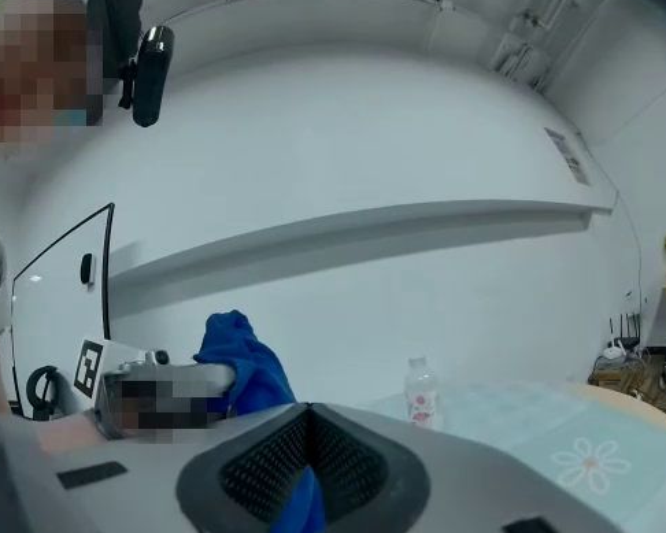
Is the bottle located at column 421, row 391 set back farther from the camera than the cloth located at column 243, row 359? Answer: Yes
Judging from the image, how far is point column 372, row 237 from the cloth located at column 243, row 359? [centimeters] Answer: Around 82.4 cm.
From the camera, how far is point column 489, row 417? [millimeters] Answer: About 399 mm.
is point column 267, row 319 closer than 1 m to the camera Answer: Yes
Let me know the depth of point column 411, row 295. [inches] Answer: Maybe 33.5 in.
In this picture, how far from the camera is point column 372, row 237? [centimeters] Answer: Point column 372, row 237 sits about 90.4 cm away.
